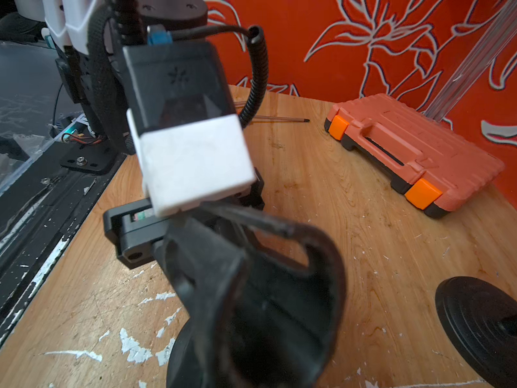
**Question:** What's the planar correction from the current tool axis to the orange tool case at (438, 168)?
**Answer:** right 32 centimeters / down 4 centimeters

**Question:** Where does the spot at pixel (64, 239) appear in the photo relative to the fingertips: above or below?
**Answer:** above

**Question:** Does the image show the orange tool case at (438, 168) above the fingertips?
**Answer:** yes

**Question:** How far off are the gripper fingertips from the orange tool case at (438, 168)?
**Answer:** ~42 centimeters

